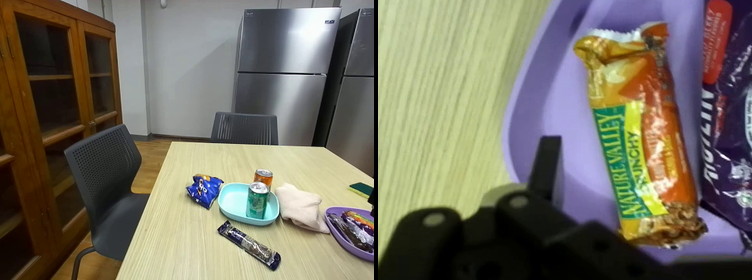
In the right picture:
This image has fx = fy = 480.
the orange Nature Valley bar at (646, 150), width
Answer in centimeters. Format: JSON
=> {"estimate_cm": 3.9}
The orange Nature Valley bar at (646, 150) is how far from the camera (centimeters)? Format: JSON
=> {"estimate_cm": 23.1}
